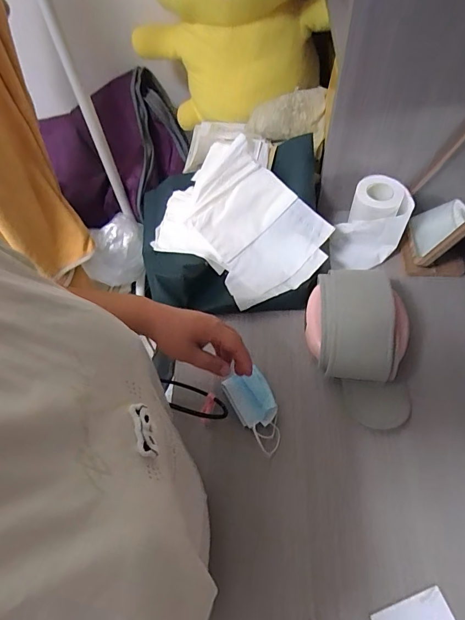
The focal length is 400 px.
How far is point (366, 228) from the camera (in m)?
0.672
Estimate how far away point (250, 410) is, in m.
0.576
